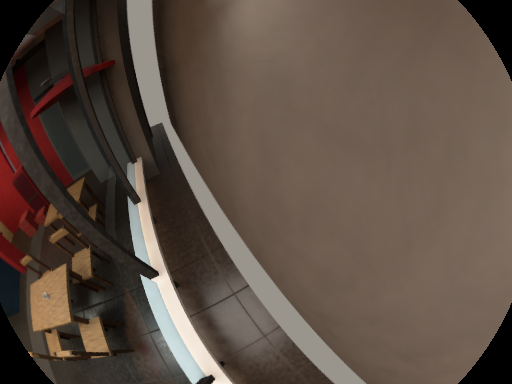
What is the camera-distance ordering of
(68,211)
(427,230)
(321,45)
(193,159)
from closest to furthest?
(427,230) < (321,45) < (68,211) < (193,159)

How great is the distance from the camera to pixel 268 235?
1.205m

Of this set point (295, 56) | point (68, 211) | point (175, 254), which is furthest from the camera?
point (175, 254)

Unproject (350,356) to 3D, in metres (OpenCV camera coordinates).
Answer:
(0.852, 1.483, 0.809)

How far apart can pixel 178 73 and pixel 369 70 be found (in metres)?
2.156

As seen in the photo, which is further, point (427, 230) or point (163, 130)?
point (163, 130)

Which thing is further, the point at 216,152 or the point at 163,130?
the point at 163,130

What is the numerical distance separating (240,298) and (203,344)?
753mm

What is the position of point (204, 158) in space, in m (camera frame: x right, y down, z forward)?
(-0.641, -0.417, 1.998)

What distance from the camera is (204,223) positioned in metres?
2.257

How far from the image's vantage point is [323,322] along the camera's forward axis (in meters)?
1.011

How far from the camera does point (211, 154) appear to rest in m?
1.624

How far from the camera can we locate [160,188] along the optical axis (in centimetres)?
269.3

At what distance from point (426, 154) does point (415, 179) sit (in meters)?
0.066

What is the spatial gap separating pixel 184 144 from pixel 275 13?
11.081 feet

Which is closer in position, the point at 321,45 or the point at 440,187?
the point at 440,187

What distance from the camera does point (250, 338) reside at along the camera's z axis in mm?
1288

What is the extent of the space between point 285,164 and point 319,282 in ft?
2.295

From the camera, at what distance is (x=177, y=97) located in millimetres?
2116

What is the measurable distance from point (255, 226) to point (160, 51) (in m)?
3.889

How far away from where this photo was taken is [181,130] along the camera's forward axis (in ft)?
9.576

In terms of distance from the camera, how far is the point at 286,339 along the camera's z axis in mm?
1272

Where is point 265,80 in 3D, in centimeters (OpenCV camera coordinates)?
(3.6, -42.0, 53.6)
